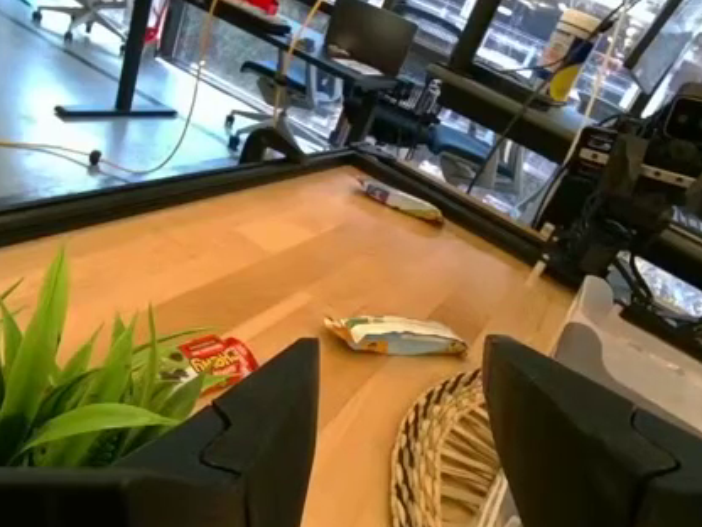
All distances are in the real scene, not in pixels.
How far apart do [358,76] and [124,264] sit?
180.0 centimetres

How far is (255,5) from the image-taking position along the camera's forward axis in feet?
7.473

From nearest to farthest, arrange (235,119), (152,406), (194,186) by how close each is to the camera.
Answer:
(152,406)
(194,186)
(235,119)

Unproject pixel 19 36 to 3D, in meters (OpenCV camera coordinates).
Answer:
(-2.122, -1.452, 3.411)

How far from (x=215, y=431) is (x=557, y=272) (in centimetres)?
72.9

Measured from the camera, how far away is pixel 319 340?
41.4 cm

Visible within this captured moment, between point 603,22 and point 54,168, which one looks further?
point 54,168

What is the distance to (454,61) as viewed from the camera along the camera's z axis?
3.801 ft

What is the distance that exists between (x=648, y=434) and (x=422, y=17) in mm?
3702

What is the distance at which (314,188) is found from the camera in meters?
0.681

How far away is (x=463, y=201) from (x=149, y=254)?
0.524 meters

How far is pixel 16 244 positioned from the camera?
0.364m

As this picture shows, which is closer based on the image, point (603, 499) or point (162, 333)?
point (603, 499)

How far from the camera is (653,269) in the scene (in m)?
0.983

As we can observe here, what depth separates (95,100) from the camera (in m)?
3.011

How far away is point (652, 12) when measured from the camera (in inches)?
40.13

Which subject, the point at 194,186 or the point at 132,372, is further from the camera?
the point at 194,186

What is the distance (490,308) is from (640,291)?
0.902ft

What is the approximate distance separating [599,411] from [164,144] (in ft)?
10.075

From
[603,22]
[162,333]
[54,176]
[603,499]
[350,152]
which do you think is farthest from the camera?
[54,176]

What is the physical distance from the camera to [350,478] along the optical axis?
0.311 m

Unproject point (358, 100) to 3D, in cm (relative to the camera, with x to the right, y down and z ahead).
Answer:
(3.4, -77.4, 259.6)

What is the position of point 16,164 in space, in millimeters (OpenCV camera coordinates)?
(-1351, -398, 2155)
